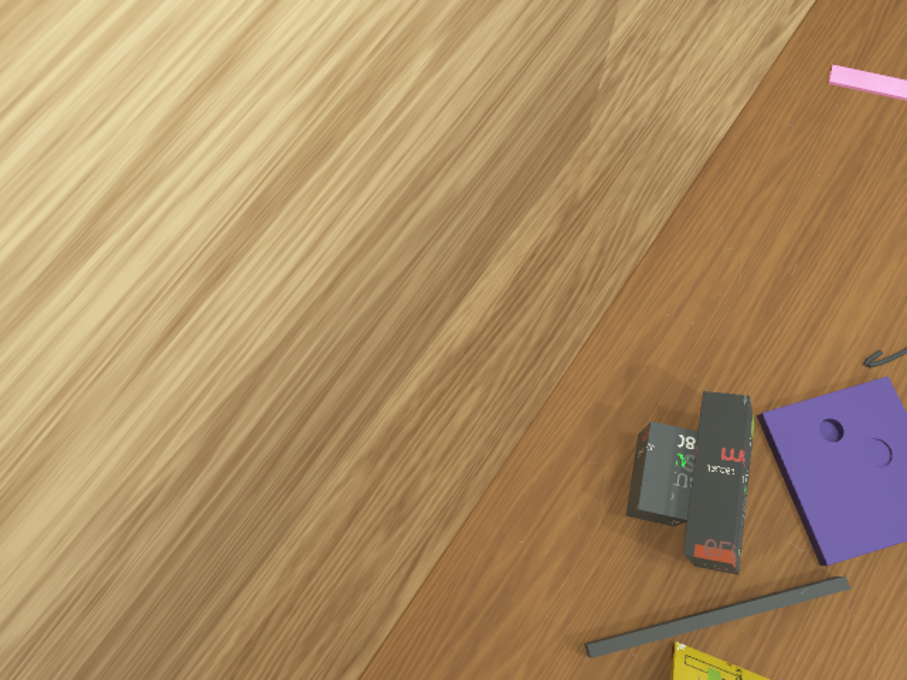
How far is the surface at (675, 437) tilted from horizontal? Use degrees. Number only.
0

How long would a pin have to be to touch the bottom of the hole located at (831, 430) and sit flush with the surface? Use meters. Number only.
0.010

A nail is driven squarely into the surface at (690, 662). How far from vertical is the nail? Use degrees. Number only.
43

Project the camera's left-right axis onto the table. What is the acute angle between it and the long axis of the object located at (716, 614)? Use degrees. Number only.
14

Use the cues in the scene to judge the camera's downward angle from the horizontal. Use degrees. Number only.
71

